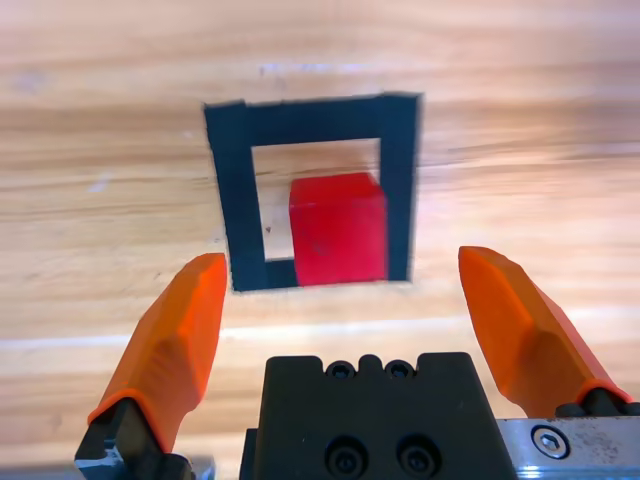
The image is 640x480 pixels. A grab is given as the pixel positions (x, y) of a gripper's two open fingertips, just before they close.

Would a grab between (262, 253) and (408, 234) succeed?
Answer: Yes

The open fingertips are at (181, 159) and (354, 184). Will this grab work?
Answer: No

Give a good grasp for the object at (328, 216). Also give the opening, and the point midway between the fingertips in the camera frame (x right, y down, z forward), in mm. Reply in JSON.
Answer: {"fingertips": [[272, 222], [393, 215]], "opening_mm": 61, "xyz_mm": [7, -12, 197]}

